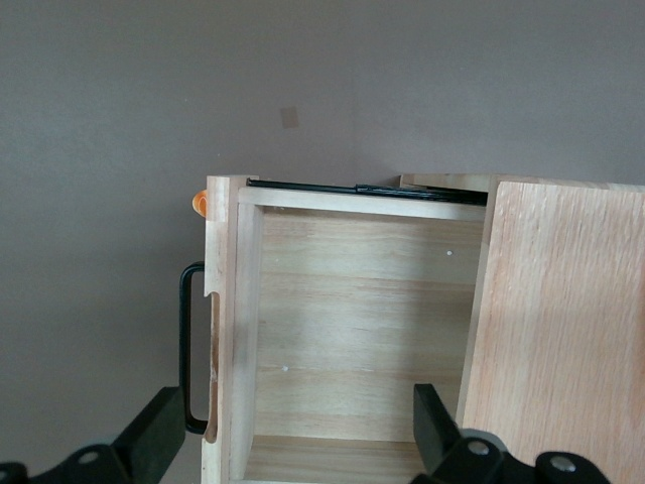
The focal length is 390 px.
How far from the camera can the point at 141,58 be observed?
1.821ft

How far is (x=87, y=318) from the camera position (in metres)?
0.621

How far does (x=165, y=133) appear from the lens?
1.885 ft

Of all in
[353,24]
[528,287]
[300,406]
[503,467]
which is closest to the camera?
[503,467]

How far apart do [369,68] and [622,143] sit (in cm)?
40.7

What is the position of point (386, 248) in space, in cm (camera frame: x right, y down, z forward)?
(6.2, 0.1, 39.9)

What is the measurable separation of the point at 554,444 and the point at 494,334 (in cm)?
11.1

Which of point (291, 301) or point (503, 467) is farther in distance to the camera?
point (291, 301)

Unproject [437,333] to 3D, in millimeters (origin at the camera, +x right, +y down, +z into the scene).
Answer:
(120, 91, 419)

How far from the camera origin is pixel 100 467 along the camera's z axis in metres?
0.099

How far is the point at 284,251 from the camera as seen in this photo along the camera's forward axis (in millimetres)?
396

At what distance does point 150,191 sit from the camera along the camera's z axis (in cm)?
58.9

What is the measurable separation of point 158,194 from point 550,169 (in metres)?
0.603

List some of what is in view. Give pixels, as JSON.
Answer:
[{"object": "handle", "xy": [186, 343]}]

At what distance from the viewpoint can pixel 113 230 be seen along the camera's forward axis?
597 millimetres

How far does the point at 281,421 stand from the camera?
16.98 inches

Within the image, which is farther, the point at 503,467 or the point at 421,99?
the point at 421,99

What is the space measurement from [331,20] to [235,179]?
379 millimetres
